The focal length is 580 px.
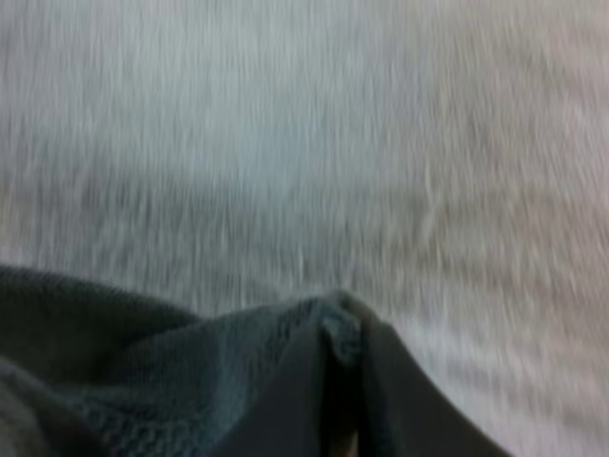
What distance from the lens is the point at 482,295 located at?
285 millimetres

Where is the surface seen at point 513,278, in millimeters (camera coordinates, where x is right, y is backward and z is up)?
(98, -284, -20)

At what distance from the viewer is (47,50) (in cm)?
30.3

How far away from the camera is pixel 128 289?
30.0 cm

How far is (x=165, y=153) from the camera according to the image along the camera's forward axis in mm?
298

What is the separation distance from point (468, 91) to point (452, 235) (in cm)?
7.1

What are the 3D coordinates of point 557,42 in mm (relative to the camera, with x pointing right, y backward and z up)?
(118, -282, 94)

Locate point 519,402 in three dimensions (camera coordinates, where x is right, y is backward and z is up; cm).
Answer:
(10.1, -28.4, -8.0)

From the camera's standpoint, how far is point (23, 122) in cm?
30.4

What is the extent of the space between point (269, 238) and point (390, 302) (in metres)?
0.07

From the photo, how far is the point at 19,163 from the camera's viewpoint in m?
0.30

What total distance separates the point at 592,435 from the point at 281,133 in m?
0.21

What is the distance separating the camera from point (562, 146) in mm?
282

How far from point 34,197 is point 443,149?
0.21m

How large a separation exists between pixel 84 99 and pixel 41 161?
3.9 centimetres

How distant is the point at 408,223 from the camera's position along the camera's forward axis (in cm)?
28.8

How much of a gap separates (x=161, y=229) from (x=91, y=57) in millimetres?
96

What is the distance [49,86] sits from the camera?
30.3cm
